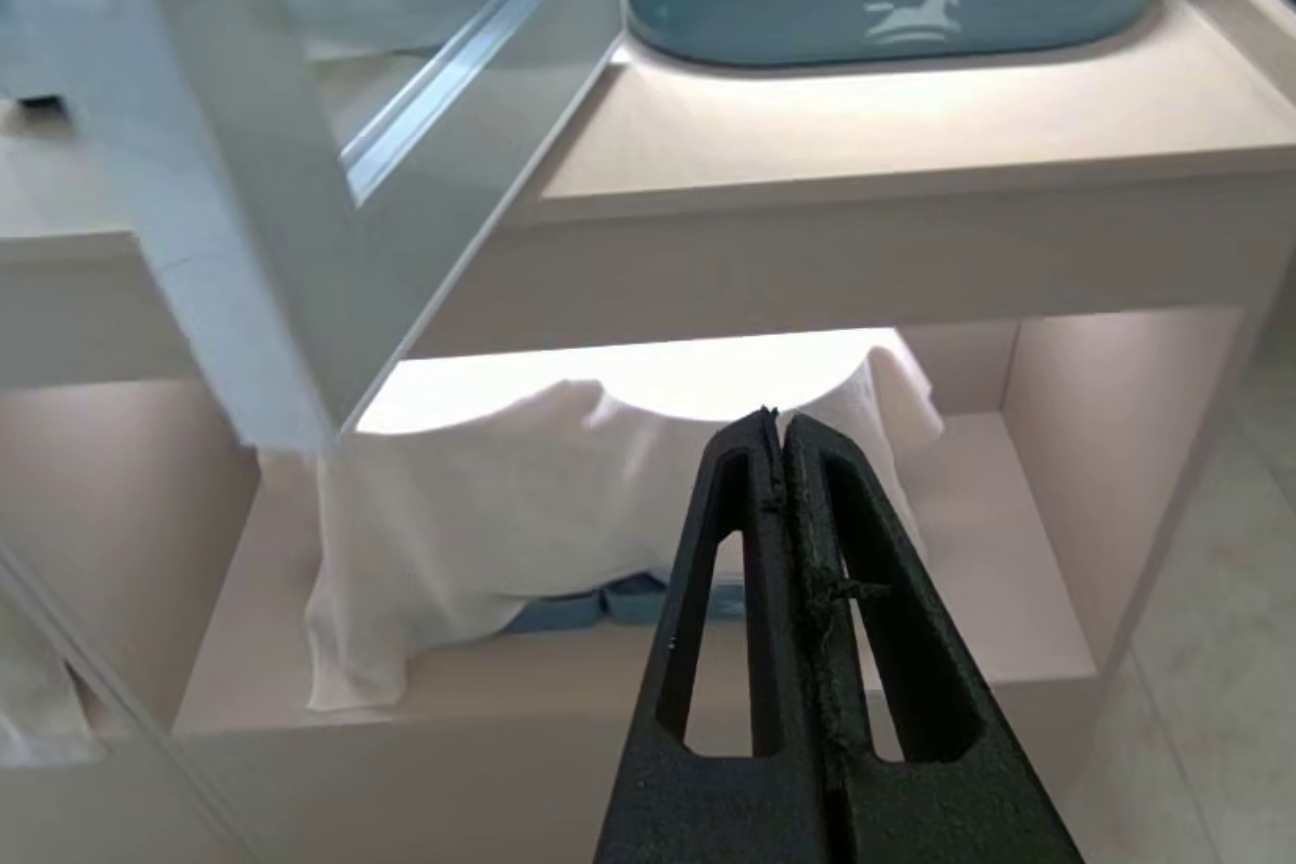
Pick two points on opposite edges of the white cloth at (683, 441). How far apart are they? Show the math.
Real span ≈ 51.9 cm
Edge pixels: (324, 557), (918, 367)
Apparent span = √((918 − 324)² + (557 − 367)²) = 624 px
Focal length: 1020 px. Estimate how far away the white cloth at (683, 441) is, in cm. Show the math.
Distance = focal length × real span ÷ apparent span = 1020 × 51.9 ÷ 624 = 84.8 cm
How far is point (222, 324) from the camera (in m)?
0.326
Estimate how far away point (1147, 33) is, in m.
0.608
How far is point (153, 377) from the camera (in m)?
0.601
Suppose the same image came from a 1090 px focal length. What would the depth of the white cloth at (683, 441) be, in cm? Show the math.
Distance = focal length × real span ÷ apparent span = 1090 × 51.9 ÷ 624 = 90.7 cm
